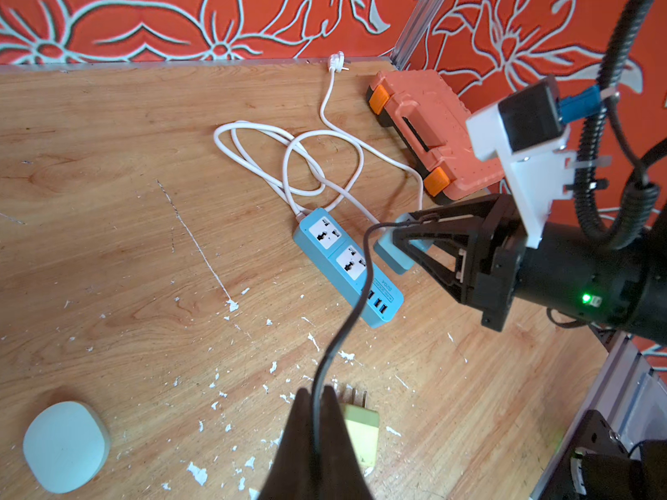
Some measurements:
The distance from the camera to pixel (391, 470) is 0.307 meters.
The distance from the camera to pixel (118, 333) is 0.254 meters.
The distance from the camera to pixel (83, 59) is 0.367 meters.
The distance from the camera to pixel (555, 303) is 0.206 meters.
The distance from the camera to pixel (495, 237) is 0.210 meters.
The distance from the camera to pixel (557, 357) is 0.477 meters.
